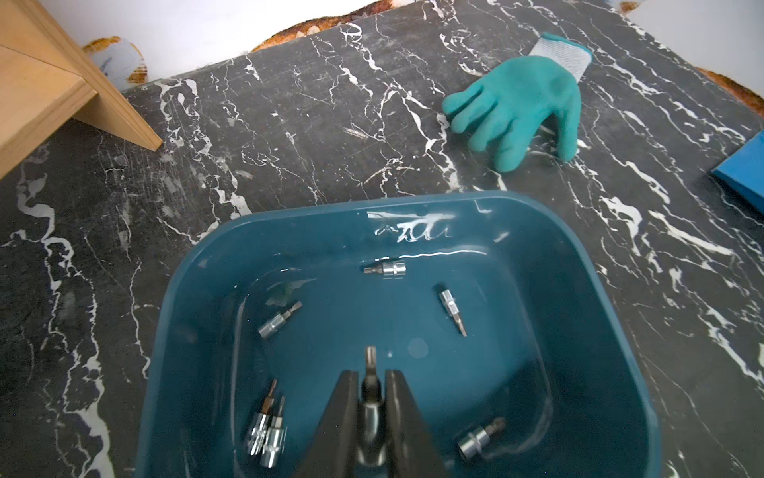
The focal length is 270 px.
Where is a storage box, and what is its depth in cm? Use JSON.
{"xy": [578, 310], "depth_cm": 16.7}
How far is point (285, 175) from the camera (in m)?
0.251
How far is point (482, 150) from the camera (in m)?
0.271
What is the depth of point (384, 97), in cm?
29.7
